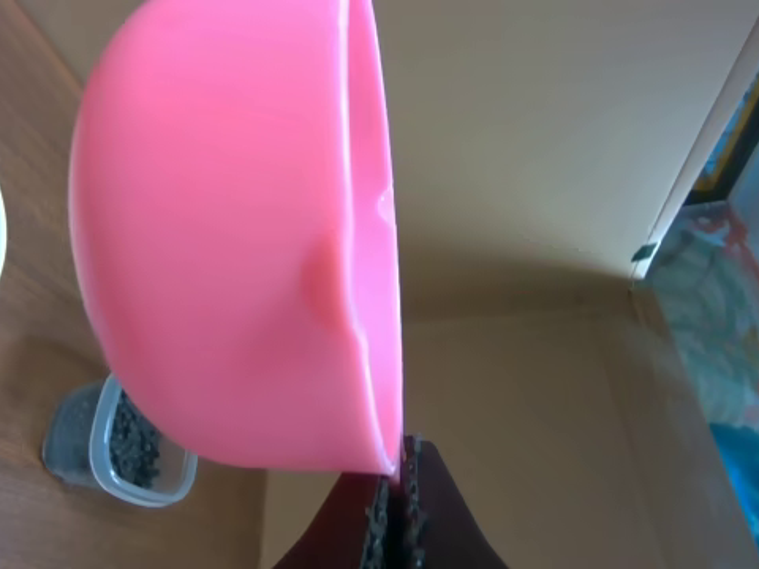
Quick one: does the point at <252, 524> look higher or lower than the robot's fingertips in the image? lower
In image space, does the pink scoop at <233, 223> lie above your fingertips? yes
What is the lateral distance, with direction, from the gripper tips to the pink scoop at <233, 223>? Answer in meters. left by 0.021 m
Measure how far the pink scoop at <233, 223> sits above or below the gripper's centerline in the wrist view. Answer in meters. up by 0.050 m
